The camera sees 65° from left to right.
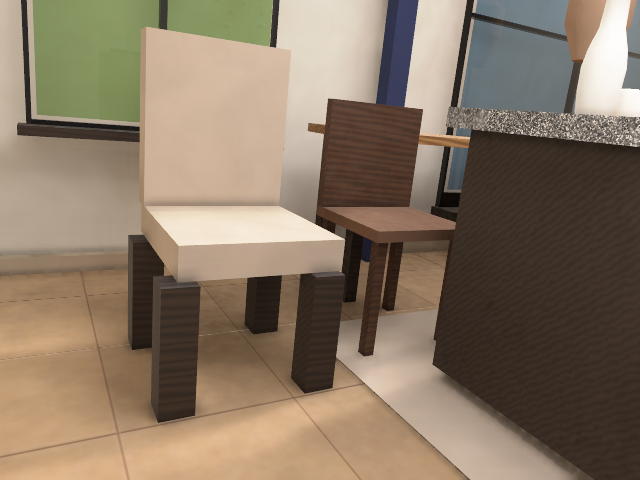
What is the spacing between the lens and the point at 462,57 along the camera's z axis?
3.10 meters

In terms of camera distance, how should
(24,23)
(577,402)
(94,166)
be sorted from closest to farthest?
(577,402) < (24,23) < (94,166)

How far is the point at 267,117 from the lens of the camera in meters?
1.84

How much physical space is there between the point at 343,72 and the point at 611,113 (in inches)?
66.13

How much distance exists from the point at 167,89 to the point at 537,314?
131.8 cm

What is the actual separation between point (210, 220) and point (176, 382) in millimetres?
512

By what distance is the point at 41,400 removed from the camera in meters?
1.40

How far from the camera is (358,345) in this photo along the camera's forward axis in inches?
75.47

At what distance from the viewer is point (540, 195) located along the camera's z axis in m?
1.34

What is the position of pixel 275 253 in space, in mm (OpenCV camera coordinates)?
(-126, 38, 1437)

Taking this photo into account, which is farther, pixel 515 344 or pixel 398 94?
pixel 398 94

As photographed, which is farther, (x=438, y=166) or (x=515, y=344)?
(x=438, y=166)

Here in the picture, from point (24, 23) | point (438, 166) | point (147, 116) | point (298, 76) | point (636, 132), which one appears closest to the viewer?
point (636, 132)

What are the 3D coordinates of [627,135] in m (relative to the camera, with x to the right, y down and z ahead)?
(0.658, -0.224, 1.085)

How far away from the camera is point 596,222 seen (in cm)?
120.4

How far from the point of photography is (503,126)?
54.06 inches

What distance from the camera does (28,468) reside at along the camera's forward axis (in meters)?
1.15

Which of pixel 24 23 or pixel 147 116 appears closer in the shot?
pixel 147 116

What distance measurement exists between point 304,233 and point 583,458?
0.95 m

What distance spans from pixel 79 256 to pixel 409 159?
1.60 m

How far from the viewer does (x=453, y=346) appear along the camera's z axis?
1640mm

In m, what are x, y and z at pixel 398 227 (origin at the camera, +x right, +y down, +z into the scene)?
(0.277, -0.044, 1.787)

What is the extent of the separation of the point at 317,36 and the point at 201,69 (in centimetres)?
124.4
